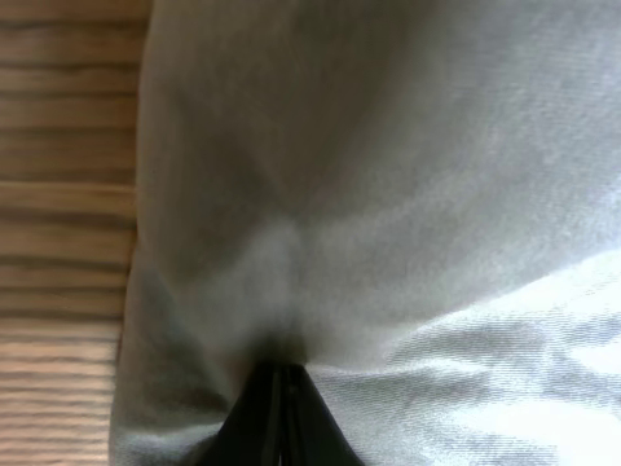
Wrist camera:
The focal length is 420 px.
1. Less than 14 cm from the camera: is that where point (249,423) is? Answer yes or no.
Yes
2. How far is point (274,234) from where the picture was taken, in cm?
Around 8.3 cm
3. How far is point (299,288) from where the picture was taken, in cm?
Around 8.9 cm
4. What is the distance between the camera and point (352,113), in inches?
Around 3.0 in
